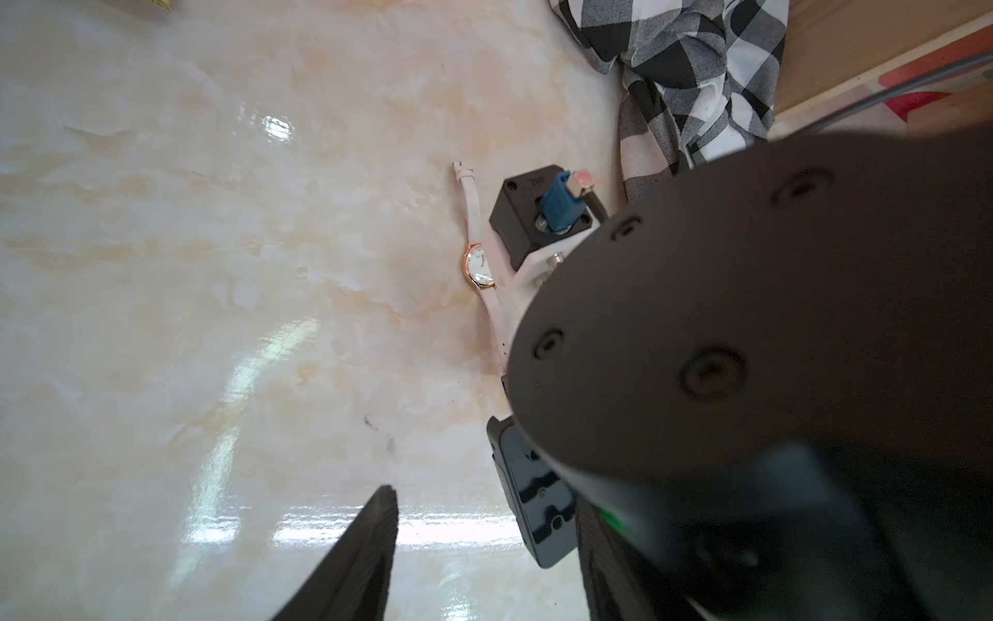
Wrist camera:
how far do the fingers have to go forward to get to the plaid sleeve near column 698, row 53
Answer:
Around 27.0 cm forward.
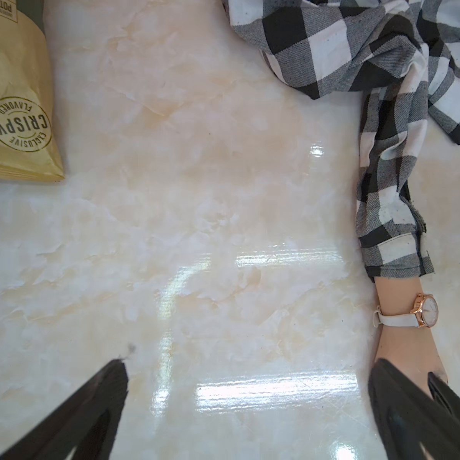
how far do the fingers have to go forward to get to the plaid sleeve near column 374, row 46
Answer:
Around 23.3 cm forward.
